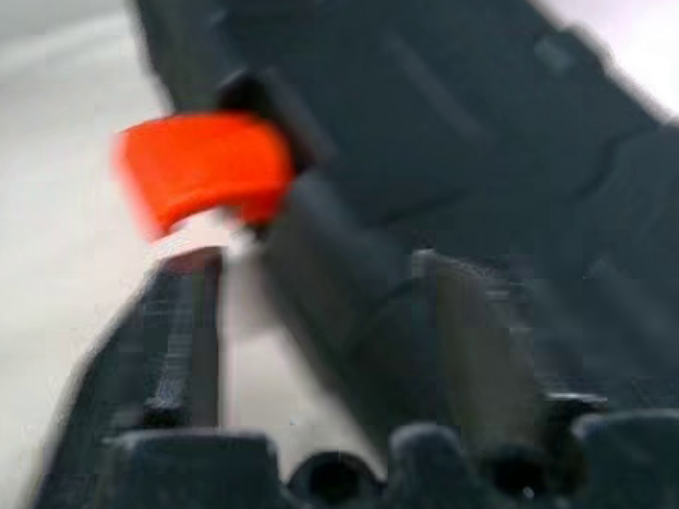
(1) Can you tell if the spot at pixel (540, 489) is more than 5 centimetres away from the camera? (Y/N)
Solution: Y
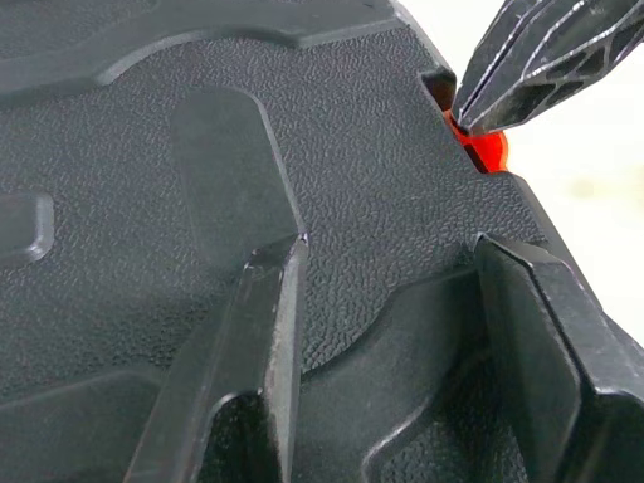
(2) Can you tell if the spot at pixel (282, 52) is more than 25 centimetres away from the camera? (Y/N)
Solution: N
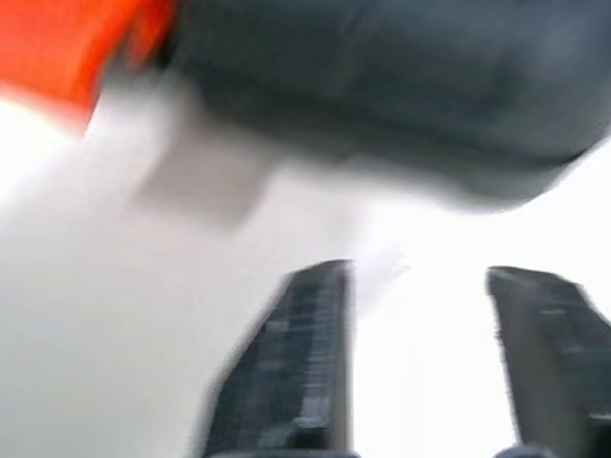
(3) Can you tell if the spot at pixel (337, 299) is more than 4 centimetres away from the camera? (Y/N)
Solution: Y
